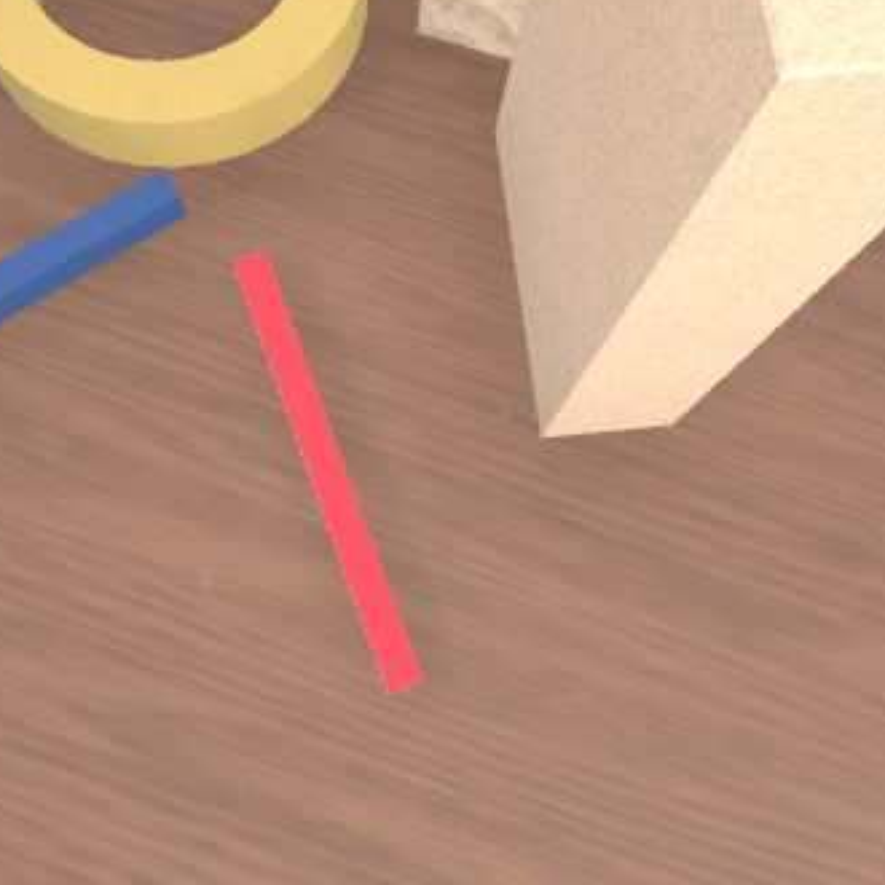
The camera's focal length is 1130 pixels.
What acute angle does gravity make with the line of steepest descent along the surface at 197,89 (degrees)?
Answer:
90 degrees.
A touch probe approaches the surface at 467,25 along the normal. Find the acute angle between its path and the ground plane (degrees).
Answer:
0 degrees.
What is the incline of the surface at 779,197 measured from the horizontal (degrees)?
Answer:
90 degrees.
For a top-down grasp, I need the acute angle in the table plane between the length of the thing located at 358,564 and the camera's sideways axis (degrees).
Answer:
69 degrees.
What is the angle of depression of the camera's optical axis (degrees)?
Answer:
76 degrees.
